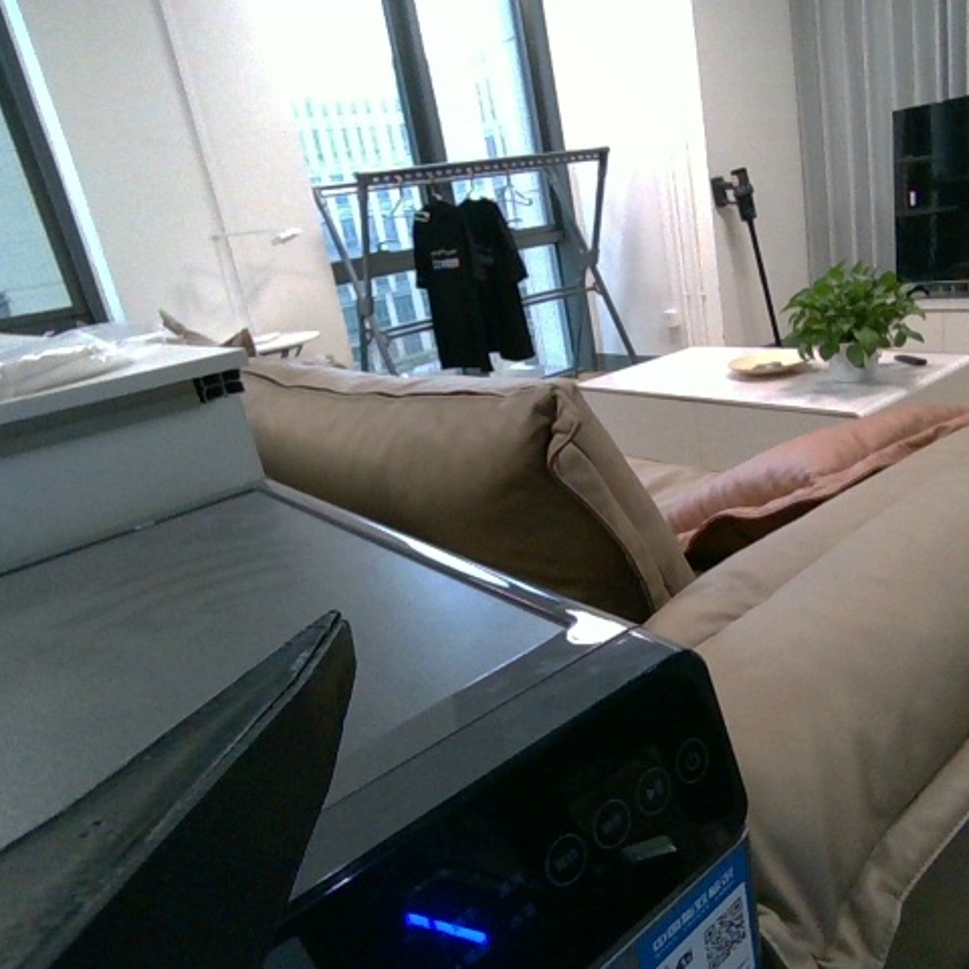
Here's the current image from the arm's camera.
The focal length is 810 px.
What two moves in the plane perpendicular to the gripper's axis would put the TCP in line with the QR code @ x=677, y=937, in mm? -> Right: 25 mm, down: 262 mm.
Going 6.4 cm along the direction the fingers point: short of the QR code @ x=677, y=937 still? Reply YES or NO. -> YES.
